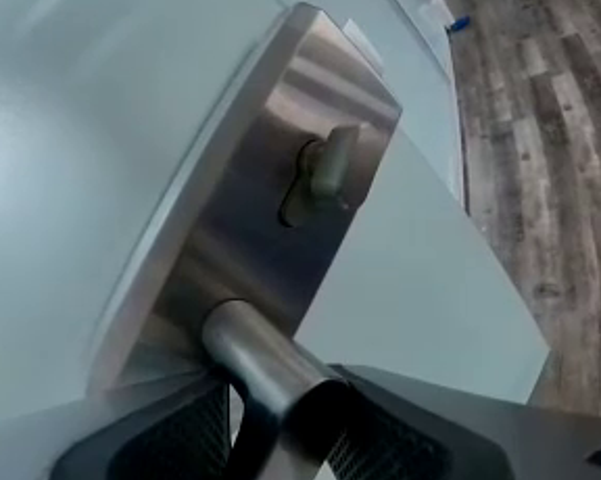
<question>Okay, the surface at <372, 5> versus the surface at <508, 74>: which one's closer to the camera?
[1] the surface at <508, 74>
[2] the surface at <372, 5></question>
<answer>2</answer>
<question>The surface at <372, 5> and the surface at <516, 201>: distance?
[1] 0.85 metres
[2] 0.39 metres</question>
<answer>1</answer>
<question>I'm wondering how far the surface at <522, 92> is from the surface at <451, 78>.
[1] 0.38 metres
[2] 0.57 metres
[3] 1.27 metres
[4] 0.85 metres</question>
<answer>1</answer>
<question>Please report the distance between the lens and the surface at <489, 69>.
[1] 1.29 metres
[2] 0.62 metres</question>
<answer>1</answer>
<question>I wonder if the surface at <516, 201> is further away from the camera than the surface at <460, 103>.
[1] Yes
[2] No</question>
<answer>2</answer>
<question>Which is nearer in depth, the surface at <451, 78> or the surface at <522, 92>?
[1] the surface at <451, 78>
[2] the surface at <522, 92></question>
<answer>2</answer>
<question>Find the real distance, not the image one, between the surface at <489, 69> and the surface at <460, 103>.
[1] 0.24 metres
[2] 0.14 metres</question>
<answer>1</answer>
